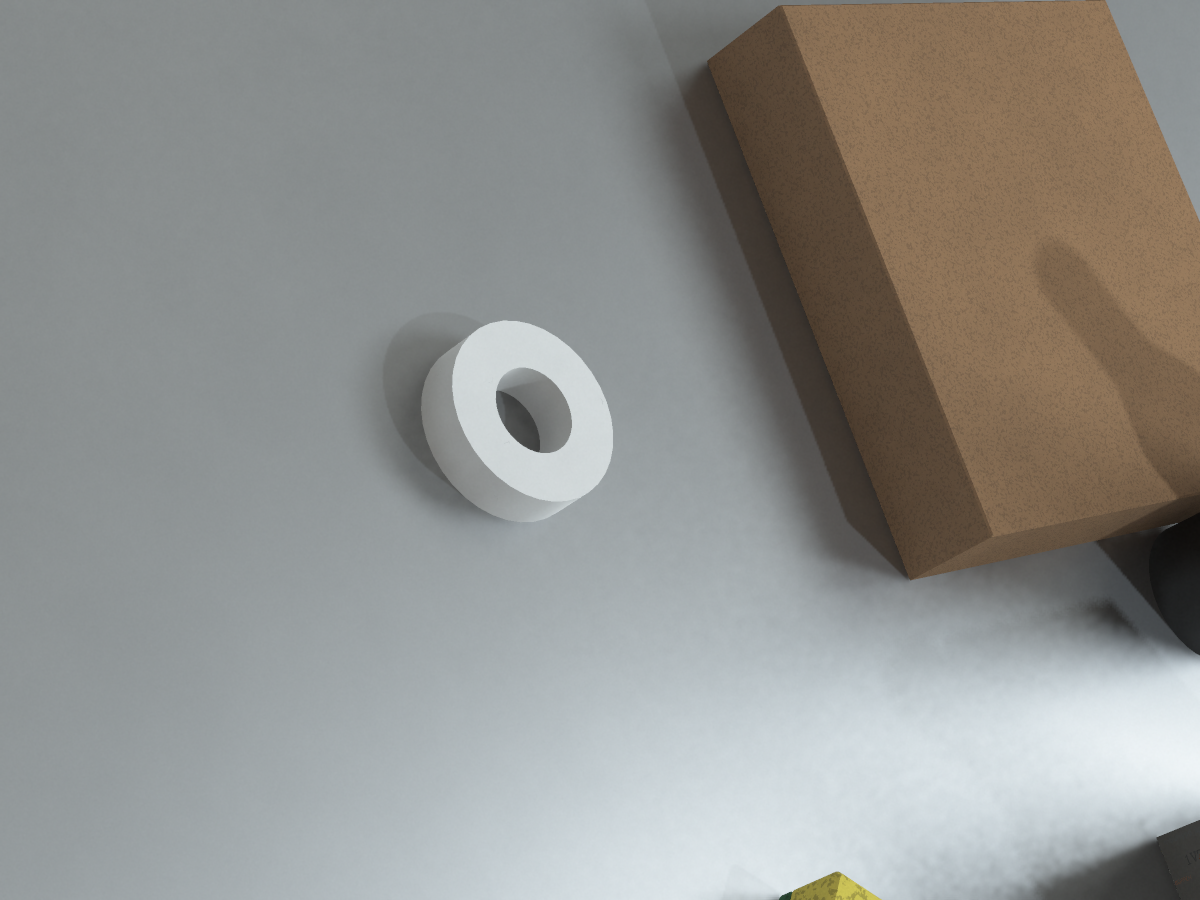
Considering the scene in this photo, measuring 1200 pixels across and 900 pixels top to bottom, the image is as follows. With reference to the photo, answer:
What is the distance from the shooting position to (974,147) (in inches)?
46.56

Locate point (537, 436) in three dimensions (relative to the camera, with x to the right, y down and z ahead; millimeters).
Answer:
(-22, -5, 1042)

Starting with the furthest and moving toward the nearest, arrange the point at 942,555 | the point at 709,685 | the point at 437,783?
the point at 942,555
the point at 709,685
the point at 437,783

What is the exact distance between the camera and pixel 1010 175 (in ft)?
3.90

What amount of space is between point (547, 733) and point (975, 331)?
25.8 centimetres

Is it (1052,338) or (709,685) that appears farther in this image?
(1052,338)

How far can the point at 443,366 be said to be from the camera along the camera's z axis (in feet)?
3.32

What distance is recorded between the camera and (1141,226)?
1230mm

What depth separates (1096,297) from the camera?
1.19 metres

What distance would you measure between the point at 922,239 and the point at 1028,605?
15.0 cm

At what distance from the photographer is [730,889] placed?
101.3cm

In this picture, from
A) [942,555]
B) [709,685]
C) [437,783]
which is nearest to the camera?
[437,783]

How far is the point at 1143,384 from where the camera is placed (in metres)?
1.19

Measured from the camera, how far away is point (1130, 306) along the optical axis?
1.20 m

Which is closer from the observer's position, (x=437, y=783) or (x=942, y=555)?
(x=437, y=783)

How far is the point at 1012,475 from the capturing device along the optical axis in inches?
43.97

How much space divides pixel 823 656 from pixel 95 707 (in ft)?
1.00

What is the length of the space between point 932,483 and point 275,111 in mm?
283

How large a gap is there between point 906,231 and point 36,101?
346 millimetres

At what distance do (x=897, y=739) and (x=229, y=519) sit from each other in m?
0.28

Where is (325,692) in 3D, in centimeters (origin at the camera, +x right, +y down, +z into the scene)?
(-8.7, 7.7, 94.3)

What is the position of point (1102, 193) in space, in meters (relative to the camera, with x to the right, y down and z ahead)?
(0.206, -0.105, 1.223)
